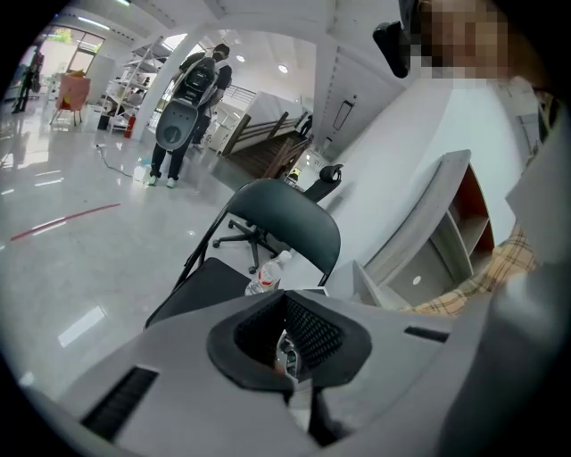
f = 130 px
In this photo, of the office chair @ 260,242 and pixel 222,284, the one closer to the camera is pixel 222,284.
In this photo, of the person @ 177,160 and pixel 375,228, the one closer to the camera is pixel 375,228.
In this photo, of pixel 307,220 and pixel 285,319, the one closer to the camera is pixel 285,319.
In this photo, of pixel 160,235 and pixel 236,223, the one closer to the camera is pixel 160,235.
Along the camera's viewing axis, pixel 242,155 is 3812 millimetres out.
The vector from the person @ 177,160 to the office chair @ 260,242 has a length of 1320 millimetres.
